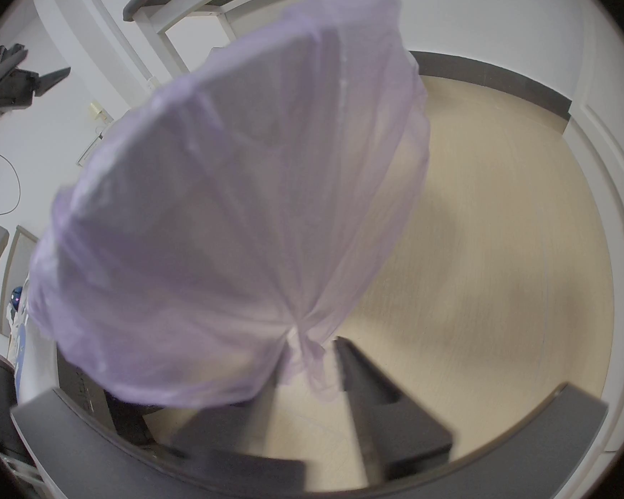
Find the distance between the spot at pixel <475, 286> and the camera.
Answer: approximately 167 mm
Find the distance between the spot at pixel <363, 317> and the camera.
Answer: approximately 180 mm
Find the distance between the spot at pixel <436, 306> and the camera.
Answer: approximately 171 mm
Find the distance between the spot at pixel <410, 379> and the camera.
Answer: approximately 153 mm
Find the distance between the spot at pixel <449, 235> and the camera.
Answer: approximately 191 mm
Find the distance between the spot at pixel <451, 344> and the camera.
Answer: approximately 155 mm
How far does the camera sit from the spot at pixel <478, 271>?
Answer: approximately 171 mm
